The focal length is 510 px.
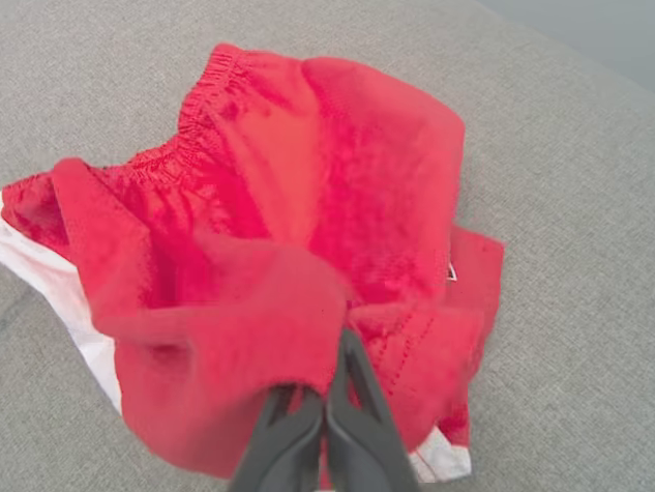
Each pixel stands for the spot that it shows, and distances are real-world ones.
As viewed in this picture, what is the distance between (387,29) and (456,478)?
0.295m

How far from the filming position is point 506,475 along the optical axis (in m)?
0.207

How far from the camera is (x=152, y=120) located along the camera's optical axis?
33.6 centimetres

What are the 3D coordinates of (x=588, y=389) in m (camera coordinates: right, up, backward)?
(0.113, -0.062, -0.221)

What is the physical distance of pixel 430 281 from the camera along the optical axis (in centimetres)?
21.6

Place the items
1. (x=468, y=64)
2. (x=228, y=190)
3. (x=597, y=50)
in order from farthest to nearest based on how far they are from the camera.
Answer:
(x=597, y=50), (x=468, y=64), (x=228, y=190)

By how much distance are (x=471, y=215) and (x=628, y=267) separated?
7.9 centimetres

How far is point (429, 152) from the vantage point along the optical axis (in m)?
0.234

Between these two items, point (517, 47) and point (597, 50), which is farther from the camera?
point (597, 50)

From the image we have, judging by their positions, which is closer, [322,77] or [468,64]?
[322,77]

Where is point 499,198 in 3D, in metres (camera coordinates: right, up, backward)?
(0.092, 0.026, -0.277)

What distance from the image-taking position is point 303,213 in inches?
9.70

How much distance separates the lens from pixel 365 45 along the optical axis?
14.03 inches

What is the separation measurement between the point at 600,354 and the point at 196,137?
0.741 ft

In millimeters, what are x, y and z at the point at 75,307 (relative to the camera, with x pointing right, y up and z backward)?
(-112, -27, -223)

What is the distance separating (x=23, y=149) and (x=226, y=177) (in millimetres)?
178

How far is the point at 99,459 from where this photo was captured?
0.775ft

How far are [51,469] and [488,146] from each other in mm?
288

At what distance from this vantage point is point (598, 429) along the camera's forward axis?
21.3 centimetres

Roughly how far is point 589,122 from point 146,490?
0.311 metres

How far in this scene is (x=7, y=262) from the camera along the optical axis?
0.236 m

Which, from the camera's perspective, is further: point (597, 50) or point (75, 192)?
point (597, 50)

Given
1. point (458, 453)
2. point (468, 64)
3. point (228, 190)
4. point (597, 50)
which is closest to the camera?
point (458, 453)
